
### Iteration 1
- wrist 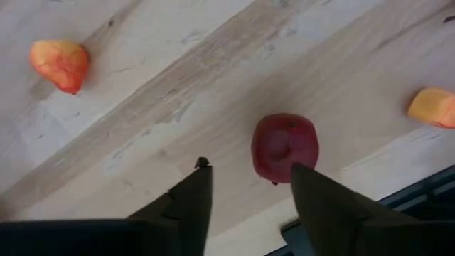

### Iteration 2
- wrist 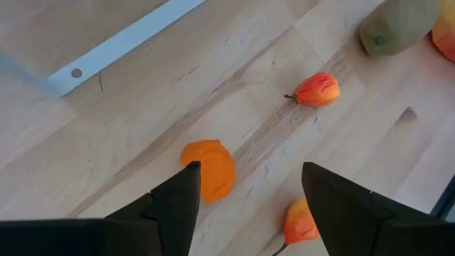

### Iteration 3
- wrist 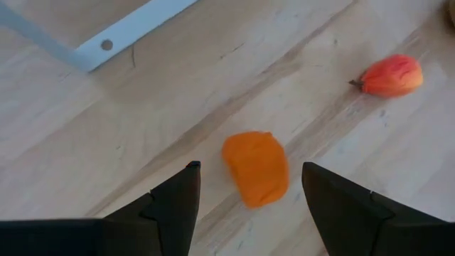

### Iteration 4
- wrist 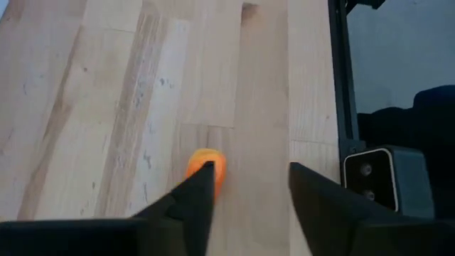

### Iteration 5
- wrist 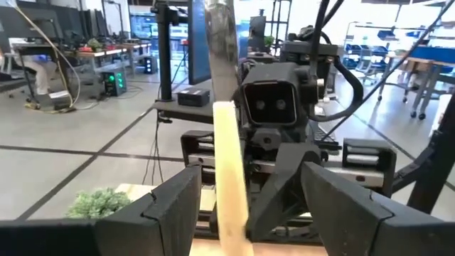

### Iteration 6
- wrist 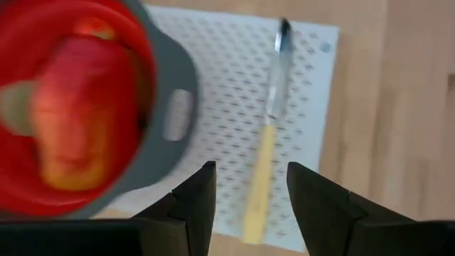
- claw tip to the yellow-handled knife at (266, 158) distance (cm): 11
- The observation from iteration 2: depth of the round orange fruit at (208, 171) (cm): 14
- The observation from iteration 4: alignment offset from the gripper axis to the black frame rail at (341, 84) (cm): right: 9 and up: 2
